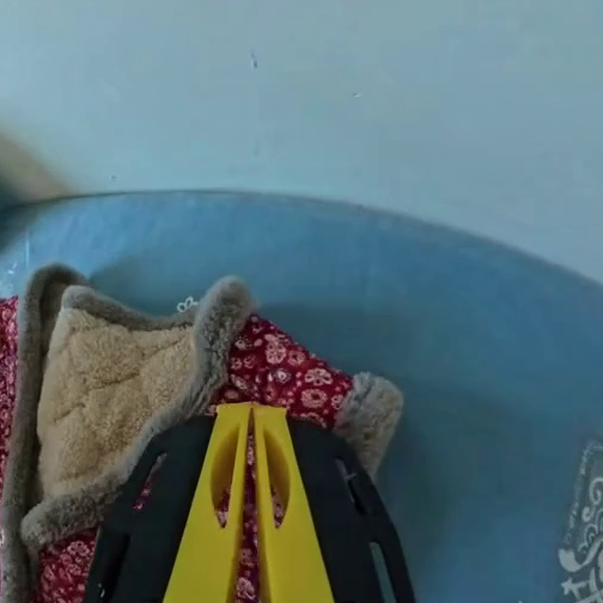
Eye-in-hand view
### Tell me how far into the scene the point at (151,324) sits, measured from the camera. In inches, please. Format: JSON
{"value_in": 10.1}

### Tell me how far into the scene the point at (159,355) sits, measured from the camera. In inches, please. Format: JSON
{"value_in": 9.4}

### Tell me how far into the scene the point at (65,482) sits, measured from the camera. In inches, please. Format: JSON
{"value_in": 7.1}

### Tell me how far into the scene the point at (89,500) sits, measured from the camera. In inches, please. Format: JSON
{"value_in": 6.6}

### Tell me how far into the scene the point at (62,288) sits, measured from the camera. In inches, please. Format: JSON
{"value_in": 11.7}

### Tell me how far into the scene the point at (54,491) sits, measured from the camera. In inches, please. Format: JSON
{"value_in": 7.1}

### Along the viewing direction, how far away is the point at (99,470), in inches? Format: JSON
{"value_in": 7.4}

